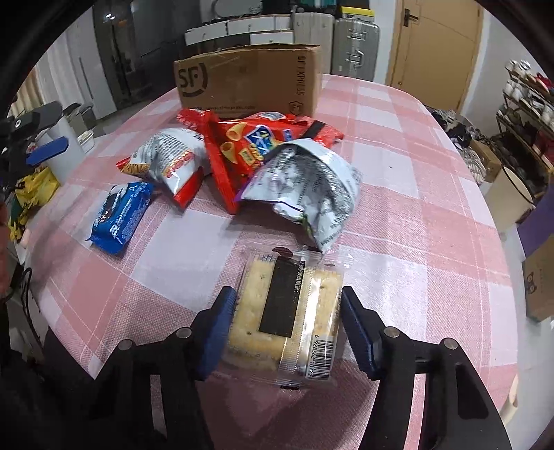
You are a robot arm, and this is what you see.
Distance from camera: which is greater, point 442,180 or the cracker pack at 284,308?
point 442,180
what depth is point 423,390 at
In inches, please. Leave out the unit.
3.6
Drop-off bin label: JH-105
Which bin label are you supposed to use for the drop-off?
The drop-off bin label is JH-105.
I'd like to know the distance between the cardboard box at 249,81 and the cracker pack at 284,308. In inches, please. Leave out the unit.
10.4
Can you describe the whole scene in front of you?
A table with a pink and white checked covering holds several packaged items, including shiny silver, red and blue wrappers and a clear package with a black label. A brown cardboard box stands at the far end of the table. Behind it are suitcases and a wooden door, with shelves of shoes off to the right.
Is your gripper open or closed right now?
Your gripper is open, with its fingers spread on either side of the clear package.
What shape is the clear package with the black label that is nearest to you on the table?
It is roughly rectangular, like a small block.
Does the gap between the lens and point 410,177 exceed 5.4 in?
Yes
